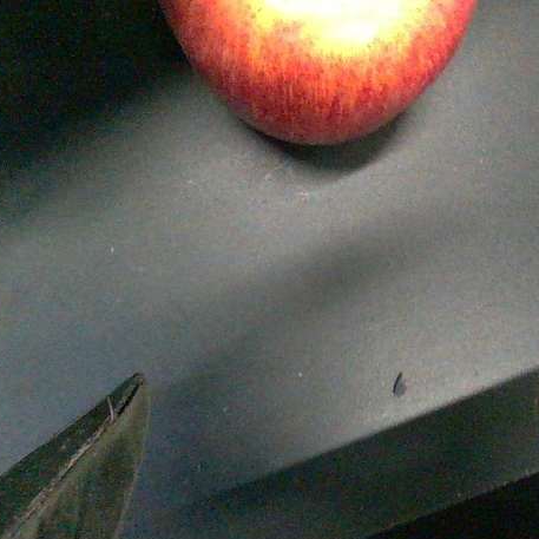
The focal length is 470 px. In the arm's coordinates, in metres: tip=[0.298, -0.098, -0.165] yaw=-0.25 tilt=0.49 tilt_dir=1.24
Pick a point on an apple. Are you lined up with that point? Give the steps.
Apple: at (315, 71)
Going straight down, the gripper lands at: (318, 350)
Offset right in the image ≈ -0.006 m
Offset up in the image ≈ 0.068 m
Image right, in the arm's axes = (cos(yaw), sin(yaw)) = (cos(-0.25), sin(-0.25)) = (0.969, -0.247)
Image up, in the arm's axes = (-sin(yaw), cos(yaw)) = (0.247, 0.969)
Move = offset right × image right + offset up × image up = -0.006 × (0.969, -0.247) + 0.068 × (0.247, 0.969) = (0.011, 0.067) m
Target = tip + move = (0.298, -0.098) + (0.011, 0.067) = (0.309, -0.031) m
Length of the move = √(0.011² + 0.067²) = 0.068 m
Lined up (within 0.02 m)? 0.068 ≥ 0.02, so no
